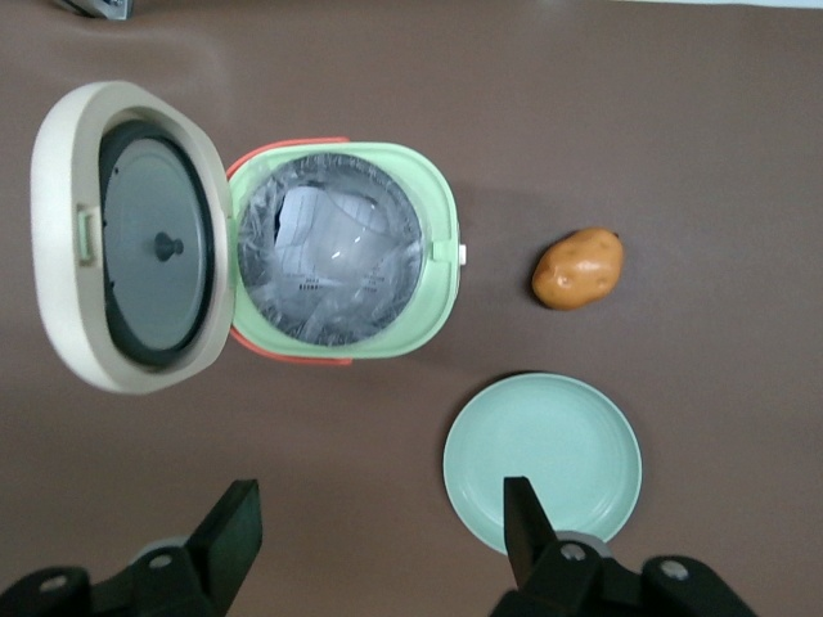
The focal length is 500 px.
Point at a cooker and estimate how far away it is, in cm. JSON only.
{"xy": [399, 309], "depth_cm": 35.5}
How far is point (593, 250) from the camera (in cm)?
45.9
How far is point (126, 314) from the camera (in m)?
0.269
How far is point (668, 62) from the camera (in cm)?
49.0
